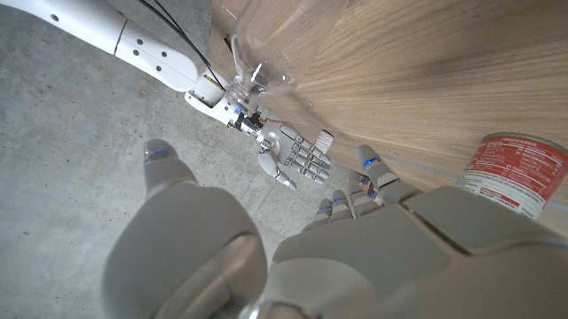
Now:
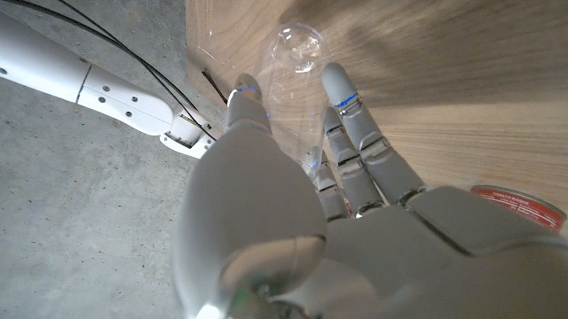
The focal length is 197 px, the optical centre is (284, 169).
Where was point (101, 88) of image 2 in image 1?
[136, 41]
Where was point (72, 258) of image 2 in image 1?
[102, 216]
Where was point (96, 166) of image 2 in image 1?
[123, 133]
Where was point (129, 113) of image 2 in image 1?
[159, 68]
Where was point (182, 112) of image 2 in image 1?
[206, 73]
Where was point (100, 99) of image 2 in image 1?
[135, 52]
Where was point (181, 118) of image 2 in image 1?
[205, 78]
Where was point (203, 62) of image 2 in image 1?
[226, 26]
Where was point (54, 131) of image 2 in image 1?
[88, 97]
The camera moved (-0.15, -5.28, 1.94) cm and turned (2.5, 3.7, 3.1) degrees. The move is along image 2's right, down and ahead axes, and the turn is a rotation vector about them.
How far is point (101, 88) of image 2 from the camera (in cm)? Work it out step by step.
In image 1: (136, 41)
Lens distortion: small, but non-square pixels can throw off triangulation
Depth ≈ 30.0 cm
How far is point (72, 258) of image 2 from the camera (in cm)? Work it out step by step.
In image 1: (102, 216)
Lens distortion: small, but non-square pixels can throw off triangulation
Depth ≈ 75.1 cm
